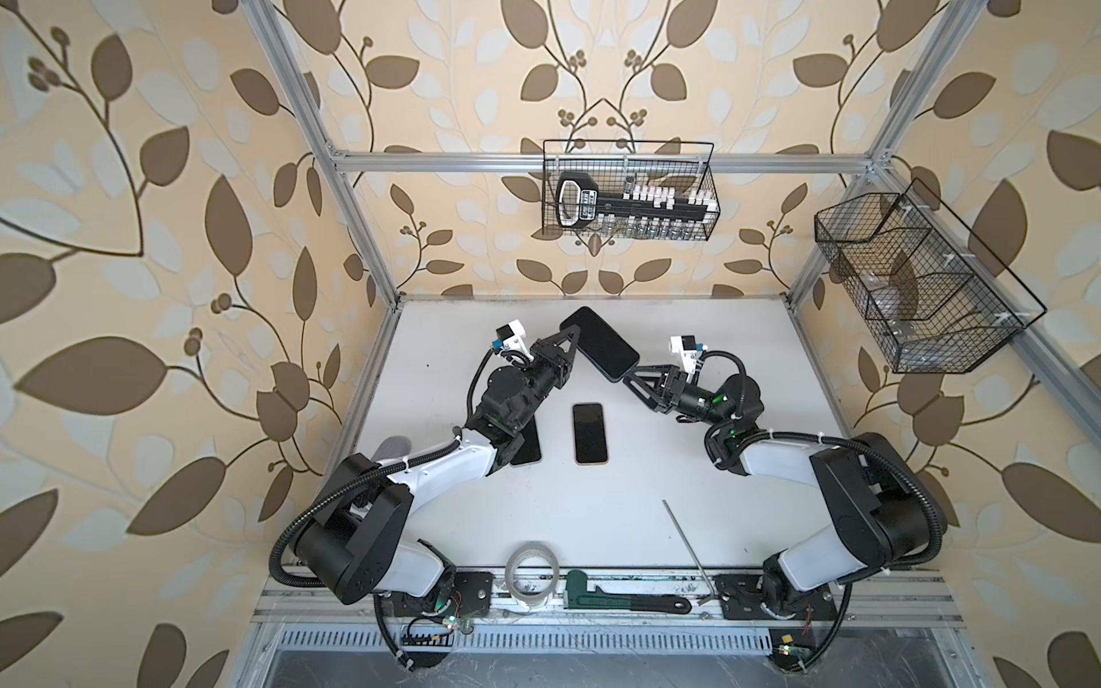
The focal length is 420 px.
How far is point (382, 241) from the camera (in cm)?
111.9
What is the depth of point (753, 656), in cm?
69.8
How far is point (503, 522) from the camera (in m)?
1.020
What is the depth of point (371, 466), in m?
0.475
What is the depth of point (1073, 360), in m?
0.571
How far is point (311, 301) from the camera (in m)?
0.912
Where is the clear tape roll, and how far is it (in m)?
(533, 547), 0.774 m
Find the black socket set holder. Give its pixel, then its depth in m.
(651, 208), 0.835 m
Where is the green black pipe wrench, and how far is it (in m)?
(577, 595), 0.740 m
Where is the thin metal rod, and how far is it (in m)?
(684, 540), 0.812 m
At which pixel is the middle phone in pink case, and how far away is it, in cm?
(590, 434), 94.7 cm
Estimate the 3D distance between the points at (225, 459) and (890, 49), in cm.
136.6
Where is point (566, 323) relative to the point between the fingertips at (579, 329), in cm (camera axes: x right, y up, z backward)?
-2.3, 1.3, 0.0
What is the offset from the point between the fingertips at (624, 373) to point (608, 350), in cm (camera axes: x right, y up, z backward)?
-3.1, 4.4, 2.1
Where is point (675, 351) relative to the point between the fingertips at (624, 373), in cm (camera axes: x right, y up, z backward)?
9.4, 4.0, 0.1
